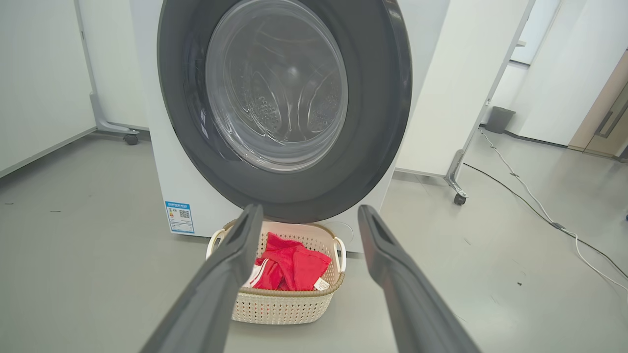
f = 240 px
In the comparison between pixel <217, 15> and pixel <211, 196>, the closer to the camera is pixel <217, 15>.
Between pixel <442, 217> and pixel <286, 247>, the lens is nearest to pixel <286, 247>.
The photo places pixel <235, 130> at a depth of 50.5cm.
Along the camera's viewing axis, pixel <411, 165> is 108.5cm out.
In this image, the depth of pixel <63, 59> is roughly 81.5cm.
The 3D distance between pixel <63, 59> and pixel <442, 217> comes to 149.1cm.
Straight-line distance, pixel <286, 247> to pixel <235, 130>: 28.3cm.
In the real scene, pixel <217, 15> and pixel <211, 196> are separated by 37.9cm, point to point.
